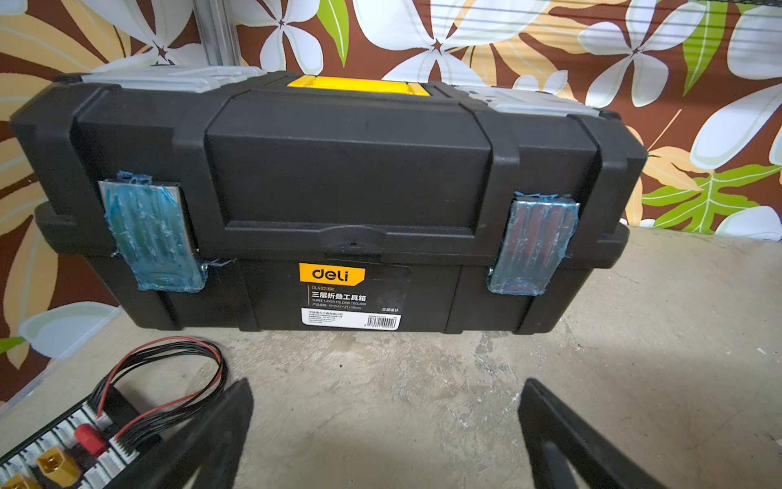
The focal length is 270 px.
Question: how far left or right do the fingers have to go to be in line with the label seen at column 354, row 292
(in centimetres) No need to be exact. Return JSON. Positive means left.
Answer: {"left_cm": 3}

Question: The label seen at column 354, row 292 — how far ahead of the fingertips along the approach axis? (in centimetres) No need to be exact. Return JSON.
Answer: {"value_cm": 12}

